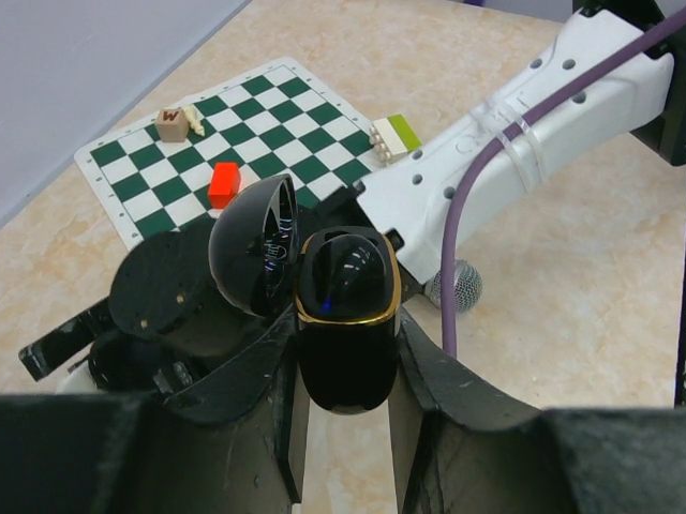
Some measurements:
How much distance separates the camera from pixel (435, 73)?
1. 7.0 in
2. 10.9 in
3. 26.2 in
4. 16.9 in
3
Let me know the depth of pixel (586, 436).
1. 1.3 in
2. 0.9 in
1
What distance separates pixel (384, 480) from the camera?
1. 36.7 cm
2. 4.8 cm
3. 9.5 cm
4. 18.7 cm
1
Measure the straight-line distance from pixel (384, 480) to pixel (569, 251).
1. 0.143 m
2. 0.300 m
2
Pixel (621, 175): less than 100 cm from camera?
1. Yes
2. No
1
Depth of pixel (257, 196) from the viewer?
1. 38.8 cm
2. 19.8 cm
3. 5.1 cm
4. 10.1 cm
4
